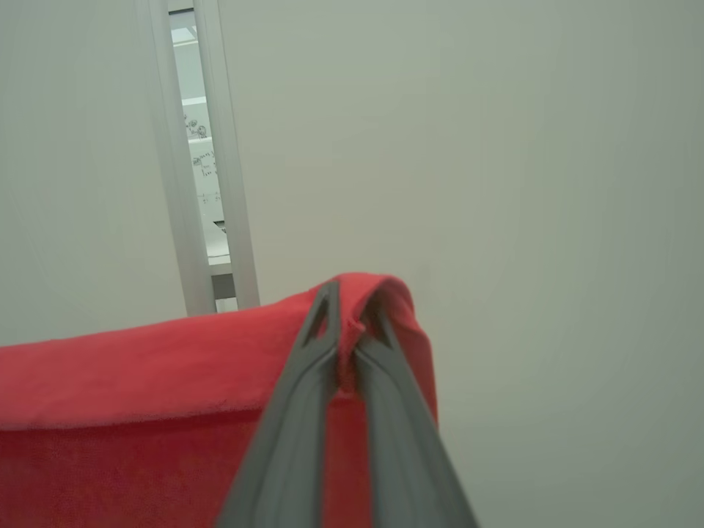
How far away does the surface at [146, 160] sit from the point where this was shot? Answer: Roughly 49.0cm
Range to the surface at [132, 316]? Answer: Roughly 51.0cm
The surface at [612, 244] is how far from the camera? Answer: Roughly 53.3cm
